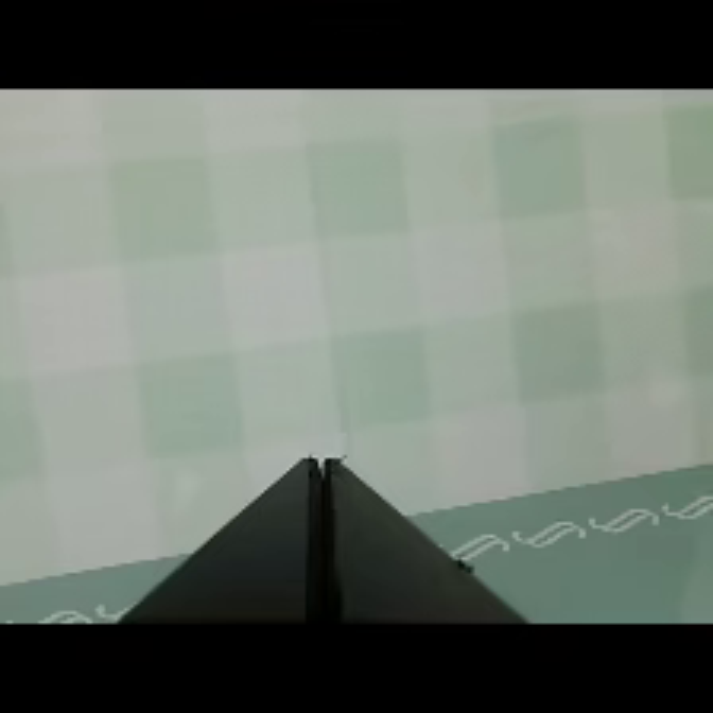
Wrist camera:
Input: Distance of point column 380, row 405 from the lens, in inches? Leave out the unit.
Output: 12.6
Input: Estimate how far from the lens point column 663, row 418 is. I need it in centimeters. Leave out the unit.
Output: 34.0
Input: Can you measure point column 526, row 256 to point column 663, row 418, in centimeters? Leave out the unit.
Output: 9.6
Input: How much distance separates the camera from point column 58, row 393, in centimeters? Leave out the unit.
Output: 30.1
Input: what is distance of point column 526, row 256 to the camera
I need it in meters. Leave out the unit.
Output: 0.327
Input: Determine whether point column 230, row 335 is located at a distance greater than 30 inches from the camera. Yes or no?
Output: No.
